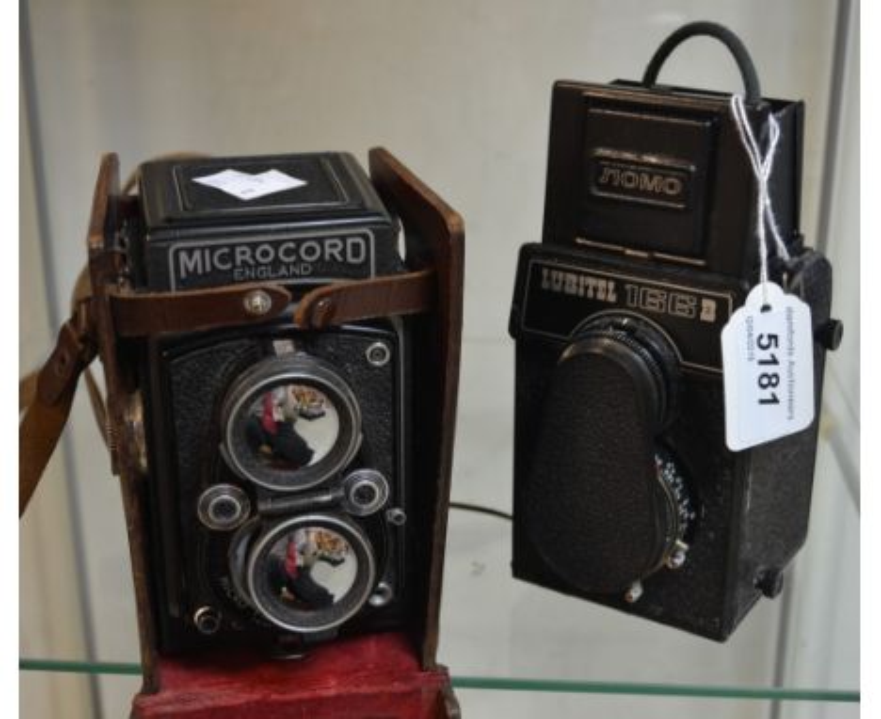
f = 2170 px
Give the 3D distance separating the lubitel 166b camera at (657, 356) and the auction lot tag at (767, 367). Tell me briefly. It's about 0.033m.
Is the camera more than 0.3m away from the auction lot tag at (767, 367)? Yes.
Is distance camera to the camera viewing lens at (290, 422) smaller than 0.8m? Yes.
Work out how far the lubitel 166b camera is from the camera's viewpoint. Tell me briefly. 0.664m from the camera.
Camera distance of the camera front panel at (279, 484)? Tell me briefly. Roughly 0.631m from the viewpoint.
Distance of point (147, 452) from the lens? Tell me briefly. 0.644m, roughly.
What's the camera depth reading for point (266, 183)? Tell me briefly. It's 0.662m away.
Checking: how far is point (731, 206) from my camera right now? Tell me briefly. That's 0.652m.
